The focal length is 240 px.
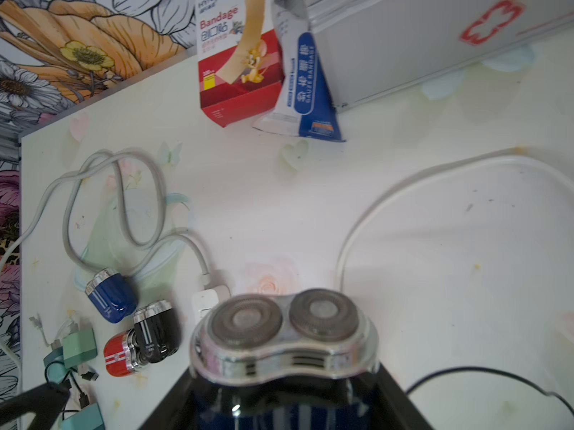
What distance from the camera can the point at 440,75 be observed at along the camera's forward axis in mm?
246

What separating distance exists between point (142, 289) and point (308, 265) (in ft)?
0.866

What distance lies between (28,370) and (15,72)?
499 mm

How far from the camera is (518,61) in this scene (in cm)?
22.7

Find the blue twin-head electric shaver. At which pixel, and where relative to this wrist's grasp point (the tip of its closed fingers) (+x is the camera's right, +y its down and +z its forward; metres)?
[284, 334], offset (0.000, -0.024, -0.029)

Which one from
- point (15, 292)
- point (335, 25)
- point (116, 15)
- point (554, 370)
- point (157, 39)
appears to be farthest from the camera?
point (15, 292)

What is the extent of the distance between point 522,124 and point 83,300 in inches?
24.70

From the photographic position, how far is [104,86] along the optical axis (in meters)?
0.453

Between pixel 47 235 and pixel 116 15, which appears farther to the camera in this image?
pixel 47 235

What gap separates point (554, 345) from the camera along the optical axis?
0.200 meters

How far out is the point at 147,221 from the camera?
0.367 m

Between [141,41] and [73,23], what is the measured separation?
0.078m

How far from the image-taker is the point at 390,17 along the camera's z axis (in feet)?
0.563

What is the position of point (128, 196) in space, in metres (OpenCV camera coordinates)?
(-0.255, -0.027, 0.385)

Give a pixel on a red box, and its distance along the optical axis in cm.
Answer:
[237,85], 27.5 cm

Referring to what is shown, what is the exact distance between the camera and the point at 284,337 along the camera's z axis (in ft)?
0.207

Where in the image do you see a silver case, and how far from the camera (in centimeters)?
[431,45], 20.6 centimeters

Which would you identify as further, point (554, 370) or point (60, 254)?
point (60, 254)

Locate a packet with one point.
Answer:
[306,85]

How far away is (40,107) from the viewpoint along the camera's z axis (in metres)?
0.483

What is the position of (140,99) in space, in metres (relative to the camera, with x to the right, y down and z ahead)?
(-0.236, -0.172, 0.392)
